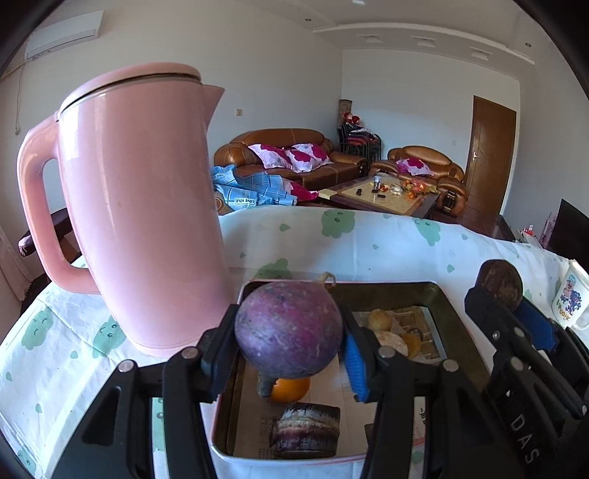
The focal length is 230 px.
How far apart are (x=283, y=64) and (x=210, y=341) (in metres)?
3.644

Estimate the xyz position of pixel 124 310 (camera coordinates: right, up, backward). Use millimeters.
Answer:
(-135, -48, -147)

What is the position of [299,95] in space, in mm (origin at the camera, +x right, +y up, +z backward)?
(185, 2449, -2921)

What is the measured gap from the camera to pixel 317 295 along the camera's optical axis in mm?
93

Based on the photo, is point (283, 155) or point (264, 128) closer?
point (283, 155)

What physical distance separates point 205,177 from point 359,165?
3329mm

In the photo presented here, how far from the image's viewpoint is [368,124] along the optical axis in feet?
11.977

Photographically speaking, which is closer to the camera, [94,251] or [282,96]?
[94,251]

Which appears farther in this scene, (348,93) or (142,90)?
(348,93)

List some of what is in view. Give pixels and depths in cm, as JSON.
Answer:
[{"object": "round purple fruit", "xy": [289, 327], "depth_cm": 8.0}, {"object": "tall pink kettle", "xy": [144, 206], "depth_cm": 12.0}, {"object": "metal tray", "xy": [434, 290], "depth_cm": 20.0}]

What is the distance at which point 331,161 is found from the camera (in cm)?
297.3

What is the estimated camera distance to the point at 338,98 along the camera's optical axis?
3.669 meters

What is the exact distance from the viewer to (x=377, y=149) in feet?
11.802

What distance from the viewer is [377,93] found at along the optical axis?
10.701 ft

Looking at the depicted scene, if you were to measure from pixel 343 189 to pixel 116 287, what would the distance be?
1.741 metres

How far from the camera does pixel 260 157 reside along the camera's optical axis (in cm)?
220.5

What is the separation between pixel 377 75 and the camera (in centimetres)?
305.5

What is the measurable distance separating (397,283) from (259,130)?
2.745m
